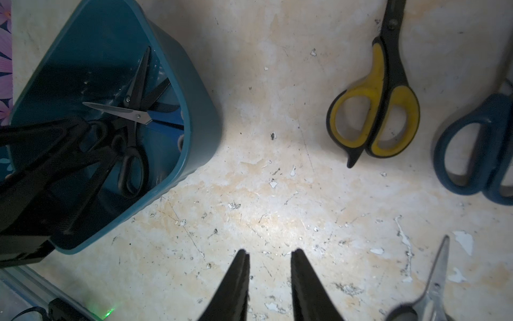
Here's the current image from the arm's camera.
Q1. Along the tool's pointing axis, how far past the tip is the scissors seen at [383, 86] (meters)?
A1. Roughly 0.086 m.

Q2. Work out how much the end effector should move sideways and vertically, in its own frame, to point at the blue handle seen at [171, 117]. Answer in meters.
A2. Left 0.101 m; up 0.036 m.

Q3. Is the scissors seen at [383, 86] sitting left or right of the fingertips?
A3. Right.

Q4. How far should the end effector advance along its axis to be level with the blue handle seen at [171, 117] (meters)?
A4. Roughly 0.131 m.

